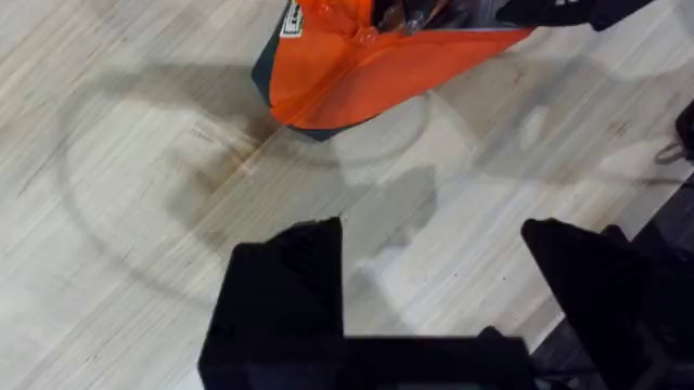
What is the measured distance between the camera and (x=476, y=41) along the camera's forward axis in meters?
0.258

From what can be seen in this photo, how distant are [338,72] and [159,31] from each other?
13.7 cm

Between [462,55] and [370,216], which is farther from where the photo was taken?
[370,216]

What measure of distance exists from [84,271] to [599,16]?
385 millimetres

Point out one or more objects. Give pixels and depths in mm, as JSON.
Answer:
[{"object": "bag", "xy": [358, 75], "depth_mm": 254}]

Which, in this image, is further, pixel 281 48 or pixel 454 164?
pixel 454 164

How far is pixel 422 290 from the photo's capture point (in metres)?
0.379

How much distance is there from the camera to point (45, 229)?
0.284 meters

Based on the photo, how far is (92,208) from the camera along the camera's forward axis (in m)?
0.290

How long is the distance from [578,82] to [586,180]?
0.100 metres

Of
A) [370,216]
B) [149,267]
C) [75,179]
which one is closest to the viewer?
[75,179]

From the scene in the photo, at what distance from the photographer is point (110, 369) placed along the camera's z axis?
1.027 feet

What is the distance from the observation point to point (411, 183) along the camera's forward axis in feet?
1.172

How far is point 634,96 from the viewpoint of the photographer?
0.410m

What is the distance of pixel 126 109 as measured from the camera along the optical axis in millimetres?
285

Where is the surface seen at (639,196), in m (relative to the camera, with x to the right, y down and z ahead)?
(0.325, -0.003, 0.435)

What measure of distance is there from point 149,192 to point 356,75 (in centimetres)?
17.8

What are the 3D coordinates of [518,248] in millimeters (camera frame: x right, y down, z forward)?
(178, 50, 402)
